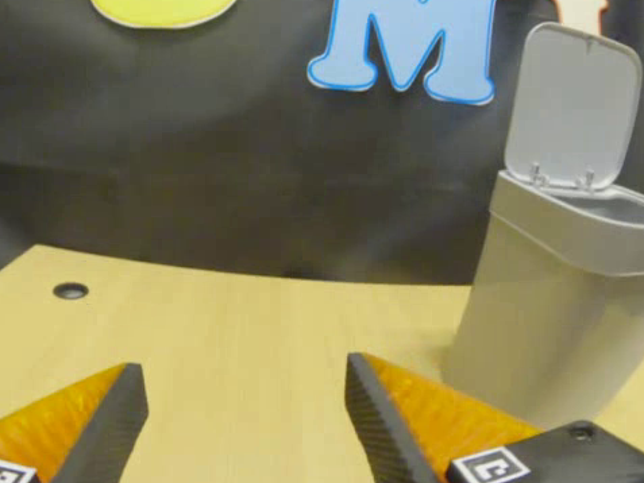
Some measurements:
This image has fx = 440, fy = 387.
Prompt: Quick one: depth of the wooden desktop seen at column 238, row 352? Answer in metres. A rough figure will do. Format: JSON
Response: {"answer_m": 0.51}

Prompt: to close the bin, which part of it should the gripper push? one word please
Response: lid

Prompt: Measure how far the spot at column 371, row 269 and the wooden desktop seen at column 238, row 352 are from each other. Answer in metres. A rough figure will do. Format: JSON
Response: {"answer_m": 0.31}

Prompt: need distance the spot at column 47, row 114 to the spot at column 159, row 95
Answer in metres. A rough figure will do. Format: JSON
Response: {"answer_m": 0.19}

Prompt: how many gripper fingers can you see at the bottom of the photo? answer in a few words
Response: two fingers

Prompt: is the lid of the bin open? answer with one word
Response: yes

